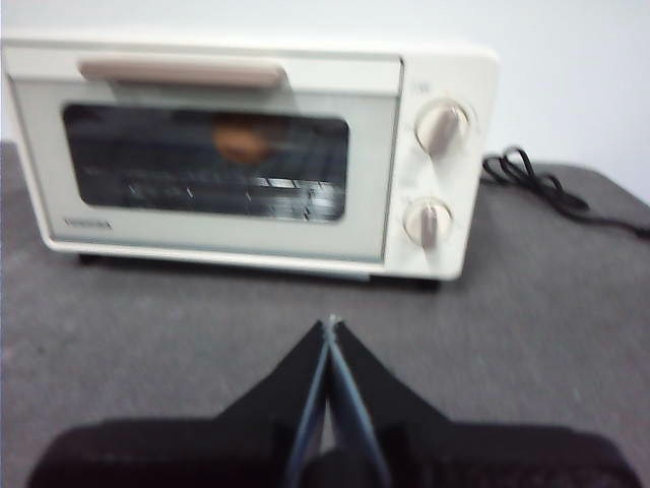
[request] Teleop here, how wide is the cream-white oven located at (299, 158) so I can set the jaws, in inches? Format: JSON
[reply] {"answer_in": 6.8}
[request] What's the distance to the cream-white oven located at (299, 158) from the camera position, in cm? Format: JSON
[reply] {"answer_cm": 34.9}
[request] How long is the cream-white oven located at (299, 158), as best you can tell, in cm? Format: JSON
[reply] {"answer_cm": 35.5}
